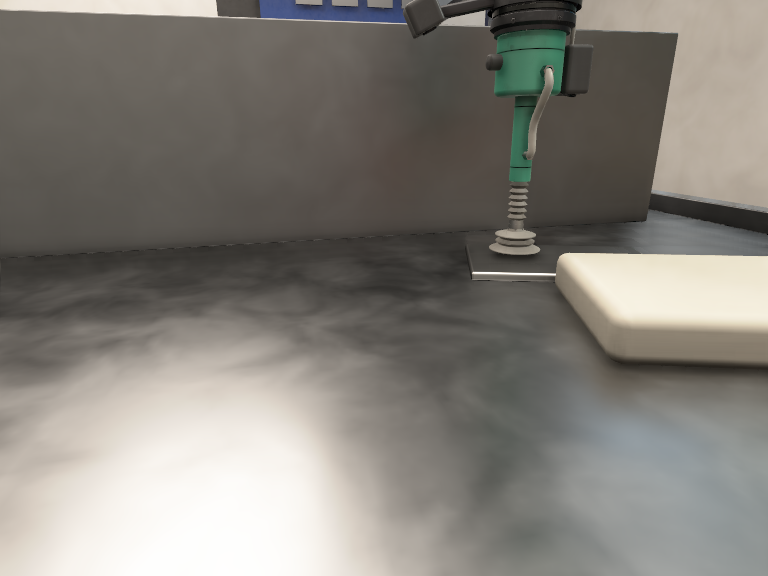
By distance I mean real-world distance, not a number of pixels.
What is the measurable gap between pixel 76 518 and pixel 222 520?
4.8 cm

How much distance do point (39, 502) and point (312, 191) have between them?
15.50 inches

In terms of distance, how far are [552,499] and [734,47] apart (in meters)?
4.505

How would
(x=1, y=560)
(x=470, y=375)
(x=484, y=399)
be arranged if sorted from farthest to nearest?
(x=470, y=375) > (x=484, y=399) > (x=1, y=560)

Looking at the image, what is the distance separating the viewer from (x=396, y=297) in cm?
34.5

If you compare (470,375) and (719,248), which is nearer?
(470,375)

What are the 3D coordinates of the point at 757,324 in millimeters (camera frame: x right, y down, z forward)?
(181, 18, 226)

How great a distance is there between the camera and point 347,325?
0.972 ft

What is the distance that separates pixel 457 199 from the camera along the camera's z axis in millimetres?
545

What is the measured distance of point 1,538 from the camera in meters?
0.143

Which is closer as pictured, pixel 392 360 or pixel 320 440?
pixel 320 440

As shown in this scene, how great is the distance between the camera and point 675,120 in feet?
13.030

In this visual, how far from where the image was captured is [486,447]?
18.2 centimetres

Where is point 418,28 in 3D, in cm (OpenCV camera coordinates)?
(2.6, -19.2, 34.5)

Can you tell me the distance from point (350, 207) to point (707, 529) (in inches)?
17.07

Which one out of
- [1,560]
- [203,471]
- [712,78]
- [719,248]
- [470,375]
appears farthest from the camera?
[712,78]

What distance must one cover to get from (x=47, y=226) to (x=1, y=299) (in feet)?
0.462

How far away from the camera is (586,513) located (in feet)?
0.493

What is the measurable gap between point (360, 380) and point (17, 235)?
42.9 centimetres

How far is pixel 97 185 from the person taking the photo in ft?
1.511

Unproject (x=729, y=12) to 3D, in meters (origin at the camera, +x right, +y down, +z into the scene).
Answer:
(2.543, -2.028, 3.433)

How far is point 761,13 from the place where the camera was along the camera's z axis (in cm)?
321.1

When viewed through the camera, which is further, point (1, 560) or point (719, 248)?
point (719, 248)
